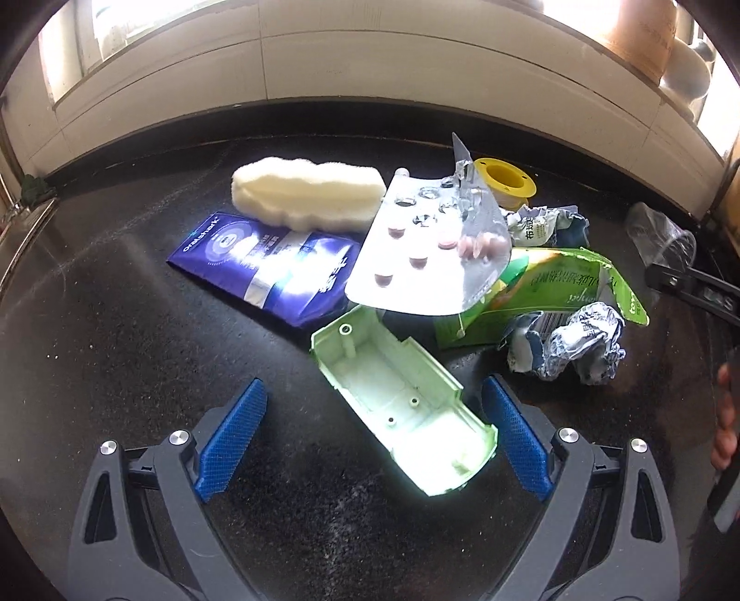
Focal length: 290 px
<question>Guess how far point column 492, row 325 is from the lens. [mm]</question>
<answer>Estimated at 127mm.</answer>
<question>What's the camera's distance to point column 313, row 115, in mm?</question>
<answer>238mm from the camera.</answer>
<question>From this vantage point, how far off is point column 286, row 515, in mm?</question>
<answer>Point column 286, row 515 sits about 94mm away.</answer>
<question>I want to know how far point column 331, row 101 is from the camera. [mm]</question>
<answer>I'd say 227mm.</answer>
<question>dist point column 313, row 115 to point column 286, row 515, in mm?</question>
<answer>Approximately 316mm.</answer>
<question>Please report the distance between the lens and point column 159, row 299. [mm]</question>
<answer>Its depth is about 149mm.</answer>
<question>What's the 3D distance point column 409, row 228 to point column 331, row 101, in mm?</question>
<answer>The distance is about 208mm.</answer>
